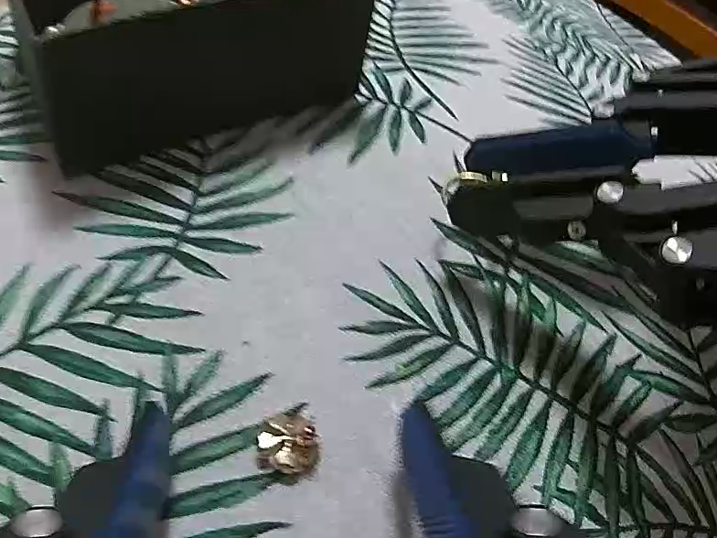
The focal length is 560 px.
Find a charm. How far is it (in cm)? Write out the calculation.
Pixel: (287, 443)
Edges: (258, 455), (319, 434)
Size in the image = √((319 - 258)² + (455 - 434)²) = 65 px
Real size ≈ 1.6 cm
Depth = focal length · real size / size in the image = 560 · 1.6 / 65 = 13.8 cm
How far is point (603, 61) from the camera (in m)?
0.294
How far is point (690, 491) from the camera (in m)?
0.127
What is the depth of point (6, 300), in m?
0.154
